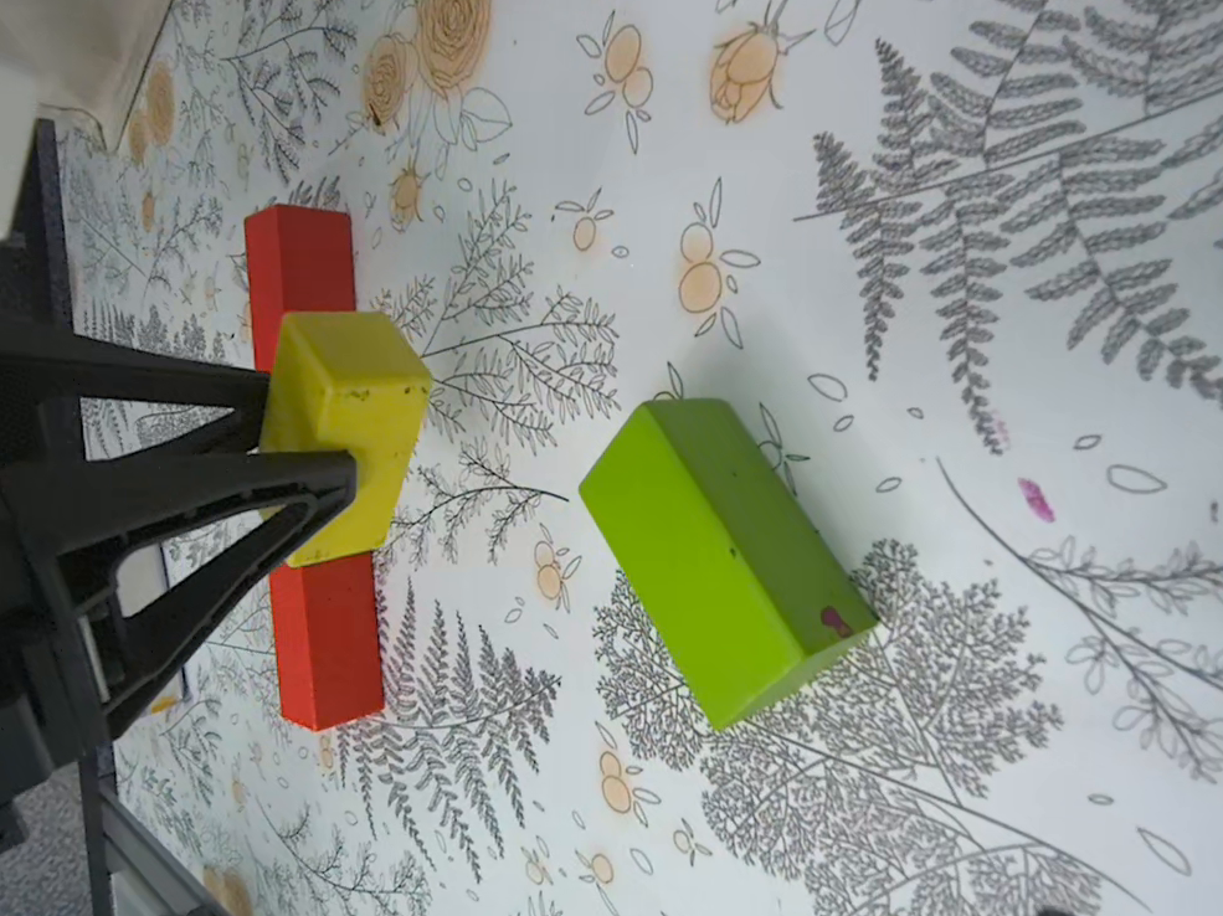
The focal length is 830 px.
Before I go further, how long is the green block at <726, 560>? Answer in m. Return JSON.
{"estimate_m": 0.062}
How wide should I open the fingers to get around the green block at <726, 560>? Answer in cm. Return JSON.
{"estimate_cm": 4.0}
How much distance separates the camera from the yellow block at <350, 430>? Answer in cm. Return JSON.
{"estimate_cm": 21.0}
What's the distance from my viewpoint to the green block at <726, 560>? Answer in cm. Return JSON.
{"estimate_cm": 16.7}
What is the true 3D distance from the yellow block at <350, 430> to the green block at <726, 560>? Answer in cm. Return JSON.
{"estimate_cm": 10.1}
